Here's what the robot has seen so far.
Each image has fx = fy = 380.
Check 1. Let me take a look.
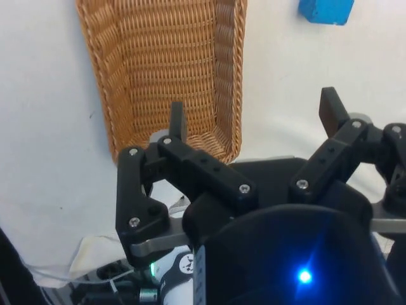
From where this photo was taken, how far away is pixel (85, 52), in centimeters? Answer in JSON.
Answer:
{"answer_cm": 52.8}
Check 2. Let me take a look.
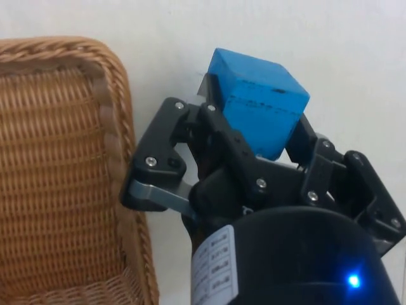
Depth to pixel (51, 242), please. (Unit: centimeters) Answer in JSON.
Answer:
{"answer_cm": 39.5}
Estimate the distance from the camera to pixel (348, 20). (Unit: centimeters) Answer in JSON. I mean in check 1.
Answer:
{"answer_cm": 54.3}
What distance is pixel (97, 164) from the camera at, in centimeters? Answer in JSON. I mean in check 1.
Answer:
{"answer_cm": 65.4}
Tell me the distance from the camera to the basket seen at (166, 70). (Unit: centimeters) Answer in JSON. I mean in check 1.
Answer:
{"answer_cm": 54.2}
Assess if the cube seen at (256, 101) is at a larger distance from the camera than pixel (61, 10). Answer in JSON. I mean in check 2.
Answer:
{"answer": false}
